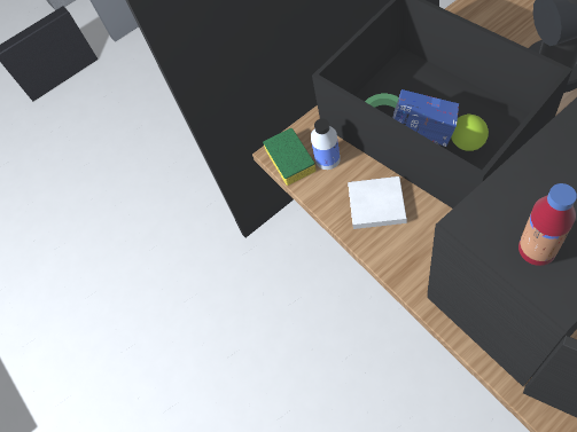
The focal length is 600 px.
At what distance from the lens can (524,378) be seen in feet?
3.234

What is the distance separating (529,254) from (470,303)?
0.179 meters

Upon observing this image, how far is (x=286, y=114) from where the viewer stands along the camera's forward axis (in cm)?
194.8

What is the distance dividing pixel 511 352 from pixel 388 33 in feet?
2.417

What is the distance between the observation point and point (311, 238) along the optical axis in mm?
2273

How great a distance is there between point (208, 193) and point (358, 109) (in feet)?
4.480

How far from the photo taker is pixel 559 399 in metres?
0.946

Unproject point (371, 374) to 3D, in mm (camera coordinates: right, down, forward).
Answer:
(275, 524, 2004)

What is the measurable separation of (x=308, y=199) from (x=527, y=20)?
70.3 centimetres

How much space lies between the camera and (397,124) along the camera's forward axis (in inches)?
43.58

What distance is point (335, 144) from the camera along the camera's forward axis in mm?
1223

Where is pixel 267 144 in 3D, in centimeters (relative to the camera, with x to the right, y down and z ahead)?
(-4.5, -15.5, 129.9)

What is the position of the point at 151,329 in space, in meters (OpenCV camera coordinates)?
(-0.492, 0.408, 2.203)

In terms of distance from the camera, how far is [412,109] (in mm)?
1183

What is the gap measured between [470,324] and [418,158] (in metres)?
0.326

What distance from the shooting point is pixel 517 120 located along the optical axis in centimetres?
126.5

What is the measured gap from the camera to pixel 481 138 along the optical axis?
1.193 m
